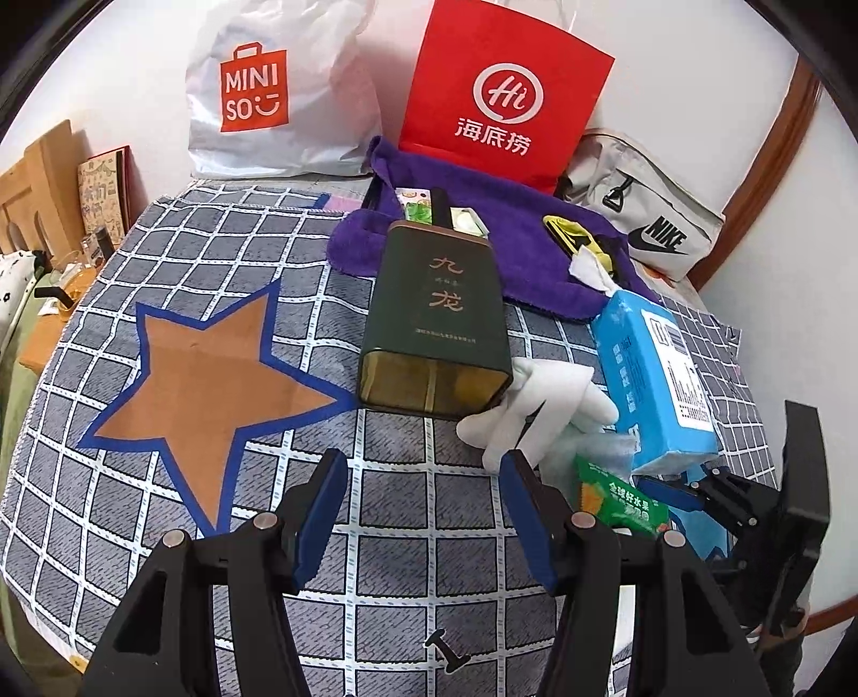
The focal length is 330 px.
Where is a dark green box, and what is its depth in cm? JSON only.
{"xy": [436, 345], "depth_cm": 16.1}
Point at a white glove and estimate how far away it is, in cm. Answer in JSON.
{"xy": [561, 388], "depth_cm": 19.1}
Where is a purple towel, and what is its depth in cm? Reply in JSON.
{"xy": [531, 262], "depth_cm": 32.3}
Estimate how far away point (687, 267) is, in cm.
43.8
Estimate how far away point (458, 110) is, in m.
0.30
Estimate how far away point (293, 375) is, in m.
0.20
